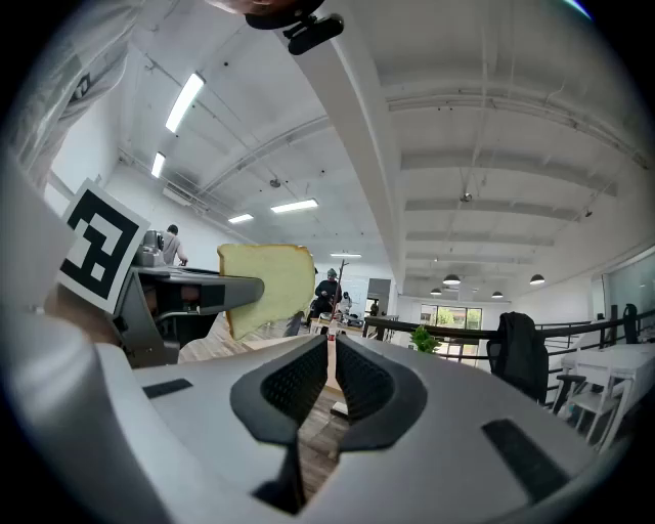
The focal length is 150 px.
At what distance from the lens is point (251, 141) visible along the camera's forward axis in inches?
90.39

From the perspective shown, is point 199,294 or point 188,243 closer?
point 199,294

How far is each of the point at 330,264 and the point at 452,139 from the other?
595.5 cm

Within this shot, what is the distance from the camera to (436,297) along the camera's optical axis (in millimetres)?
6201

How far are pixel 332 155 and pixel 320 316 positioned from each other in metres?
3.095

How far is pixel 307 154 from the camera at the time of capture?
2714 mm

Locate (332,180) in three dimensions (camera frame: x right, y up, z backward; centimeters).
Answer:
(4.3, 186.0, -335.6)

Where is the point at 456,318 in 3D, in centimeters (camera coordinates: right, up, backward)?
(558.3, -257.0, -545.2)

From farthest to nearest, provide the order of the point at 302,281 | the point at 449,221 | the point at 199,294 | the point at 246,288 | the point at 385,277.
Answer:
the point at 385,277 → the point at 449,221 → the point at 302,281 → the point at 246,288 → the point at 199,294

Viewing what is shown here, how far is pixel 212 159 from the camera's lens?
2740 mm

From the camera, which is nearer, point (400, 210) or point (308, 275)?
point (308, 275)

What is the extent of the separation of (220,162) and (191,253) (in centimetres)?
327.9

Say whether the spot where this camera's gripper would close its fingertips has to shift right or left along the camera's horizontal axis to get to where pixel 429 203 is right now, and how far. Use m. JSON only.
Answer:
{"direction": "right", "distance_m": 2.555}

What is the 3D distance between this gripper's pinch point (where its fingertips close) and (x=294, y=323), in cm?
281.4

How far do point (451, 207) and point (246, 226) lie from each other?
711.1cm

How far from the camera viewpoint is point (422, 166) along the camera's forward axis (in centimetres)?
226.2

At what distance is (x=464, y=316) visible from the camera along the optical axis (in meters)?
5.362

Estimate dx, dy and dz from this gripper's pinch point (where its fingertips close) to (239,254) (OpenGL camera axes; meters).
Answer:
(-0.092, 0.060, -0.049)

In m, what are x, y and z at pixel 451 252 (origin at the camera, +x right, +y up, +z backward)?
(4.704, 0.322, -5.080)

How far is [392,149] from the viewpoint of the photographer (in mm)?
2280

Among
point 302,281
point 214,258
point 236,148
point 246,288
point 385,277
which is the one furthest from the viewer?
point 385,277

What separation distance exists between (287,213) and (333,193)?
78.54 inches

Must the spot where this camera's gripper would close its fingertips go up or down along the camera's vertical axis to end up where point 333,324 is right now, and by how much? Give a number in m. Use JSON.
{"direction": "down", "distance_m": 0.483}

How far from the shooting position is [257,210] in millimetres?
5126

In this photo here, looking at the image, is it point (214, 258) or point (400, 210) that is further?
point (214, 258)

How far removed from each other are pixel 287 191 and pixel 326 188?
1.157 metres

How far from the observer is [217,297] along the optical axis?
118 millimetres
